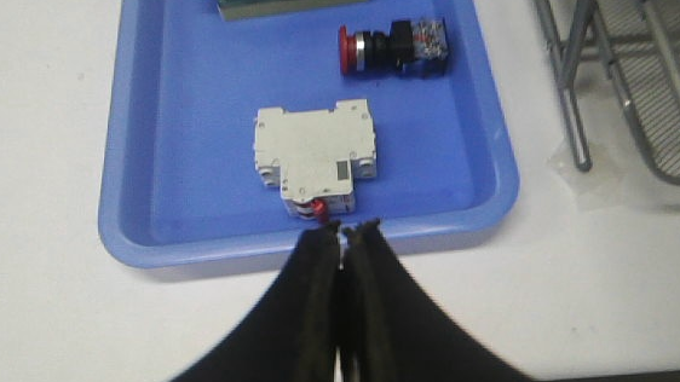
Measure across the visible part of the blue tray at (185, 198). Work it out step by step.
Physical size ≈ 25.9 cm
Edge pixels: (112, 87), (483, 44)
Size in pixels = sqrt((483 - 112)^2 + (87 - 44)^2) = 373 px
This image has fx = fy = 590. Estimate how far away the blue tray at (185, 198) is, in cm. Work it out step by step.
Depth = focal length * physical size / size in pixels = 590 * 25.9 / 373 = 41.0 cm
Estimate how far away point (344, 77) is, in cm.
43.8
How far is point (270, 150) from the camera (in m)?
0.373
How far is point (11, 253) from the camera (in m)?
0.398
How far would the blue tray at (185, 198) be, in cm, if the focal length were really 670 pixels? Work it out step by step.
Depth = focal length * physical size / size in pixels = 670 * 25.9 / 373 = 46.5 cm
